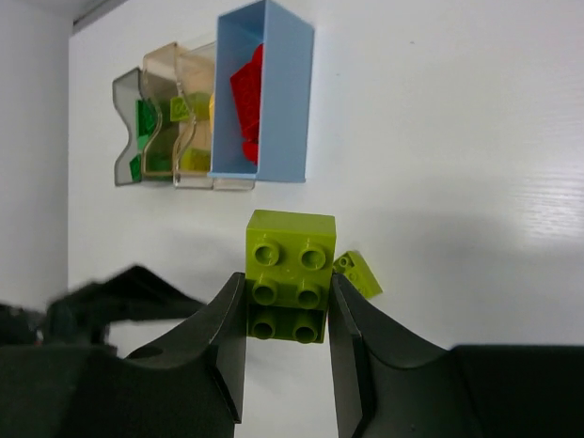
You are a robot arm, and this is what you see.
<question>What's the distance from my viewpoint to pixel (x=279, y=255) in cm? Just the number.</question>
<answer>12.9</answer>
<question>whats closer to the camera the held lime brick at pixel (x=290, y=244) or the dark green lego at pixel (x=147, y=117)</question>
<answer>held lime brick</answer>
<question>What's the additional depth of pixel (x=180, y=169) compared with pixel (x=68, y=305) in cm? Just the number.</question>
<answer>23.0</answer>
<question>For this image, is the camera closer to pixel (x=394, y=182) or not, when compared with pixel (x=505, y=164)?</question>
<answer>No.</answer>
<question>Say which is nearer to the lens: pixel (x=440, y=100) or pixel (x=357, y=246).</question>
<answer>pixel (x=440, y=100)</answer>
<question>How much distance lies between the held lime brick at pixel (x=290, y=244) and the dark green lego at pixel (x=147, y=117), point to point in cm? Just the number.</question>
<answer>51.9</answer>
